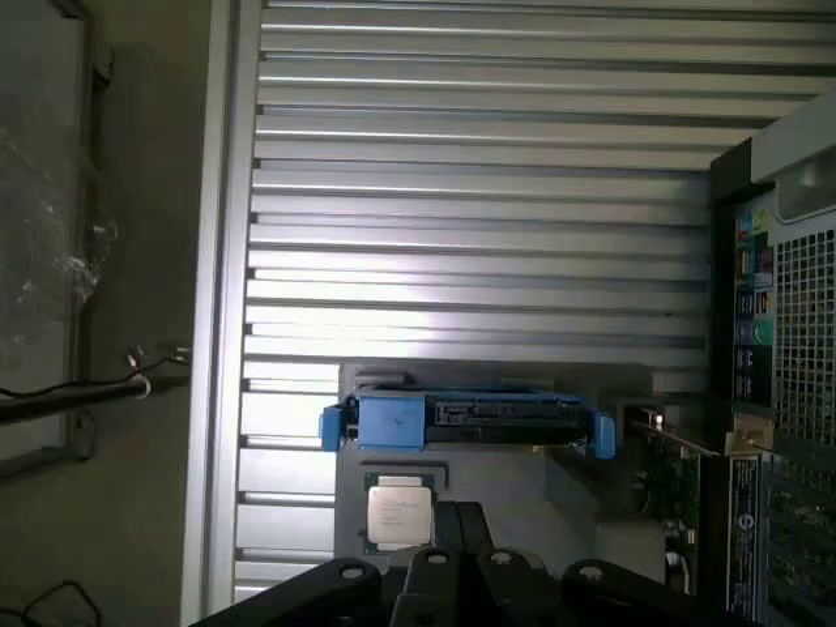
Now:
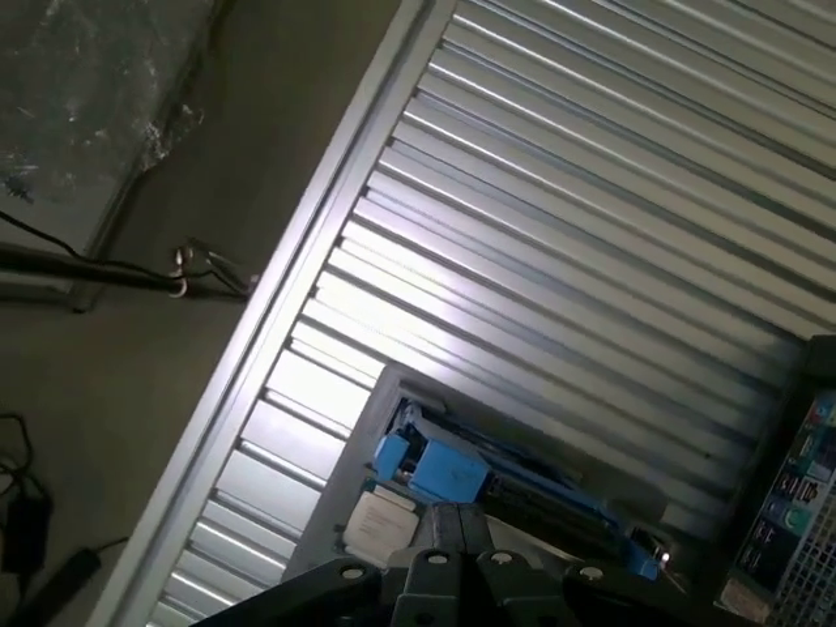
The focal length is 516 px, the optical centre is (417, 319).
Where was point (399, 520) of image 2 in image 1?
[413, 500]
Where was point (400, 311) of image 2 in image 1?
[334, 310]
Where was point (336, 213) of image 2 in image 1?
[235, 250]
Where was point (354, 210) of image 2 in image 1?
[251, 239]
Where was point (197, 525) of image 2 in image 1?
[236, 589]
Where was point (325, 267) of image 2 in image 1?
[248, 301]
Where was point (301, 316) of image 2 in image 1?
[245, 356]
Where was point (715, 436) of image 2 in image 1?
[668, 294]
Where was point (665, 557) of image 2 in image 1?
[659, 419]
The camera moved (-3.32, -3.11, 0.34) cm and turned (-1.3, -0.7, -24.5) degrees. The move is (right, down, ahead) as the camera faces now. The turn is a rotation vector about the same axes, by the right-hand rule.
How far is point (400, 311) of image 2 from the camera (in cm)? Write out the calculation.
Same point in image 1: (334, 310)
Lens distortion: small
Corrected for the turn = (334, 310) rotated by (1.3, 0.7, 24.5) degrees = (354, 266)
Shift in x = 354 - 400 = -46 px
Pixels from centre = 354 - 417 = -63 px
Depth = (focal length * move right - pixels from centre * move ahead) / shift = (516 * (-3.32) - (-63) * 0.34) / (-46) = (-1713.12 - (-21.42)) / (-46) = -1691.7 / (-46) = 36.8 cm
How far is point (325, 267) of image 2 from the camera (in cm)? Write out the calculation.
Same point in image 1: (248, 301)
Lens distortion: small
Corrected for the turn = (248, 301) rotated by (1.3, 0.7, 24.5) degrees = (279, 223)
Shift in x = 279 - 325 = -46 px
Pixels from centre = 279 - 417 = -138 px
Depth = (focal length * move right - pixels from centre * move ahead) / shift = (516 * (-3.32) - (-138) * 0.34) / (-46) = (-1713.12 - (-46.92)) / (-46) = -1666.2 / (-46) = 36.2 cm
